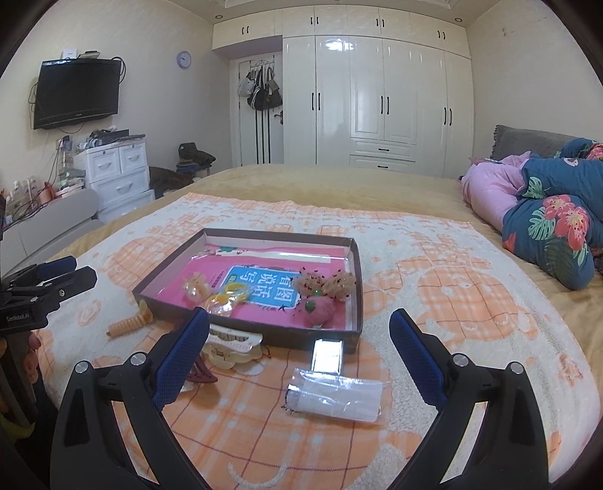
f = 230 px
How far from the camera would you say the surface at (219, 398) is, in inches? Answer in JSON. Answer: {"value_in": 6.9}
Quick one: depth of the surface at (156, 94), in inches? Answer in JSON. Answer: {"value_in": 61.9}
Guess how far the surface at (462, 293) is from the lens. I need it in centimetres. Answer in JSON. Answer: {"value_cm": 30.4}
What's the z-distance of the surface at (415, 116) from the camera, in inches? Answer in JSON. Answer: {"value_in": 82.6}
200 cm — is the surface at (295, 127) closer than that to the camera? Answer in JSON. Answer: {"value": false}
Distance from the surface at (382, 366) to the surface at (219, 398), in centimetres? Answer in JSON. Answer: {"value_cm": 16.7}
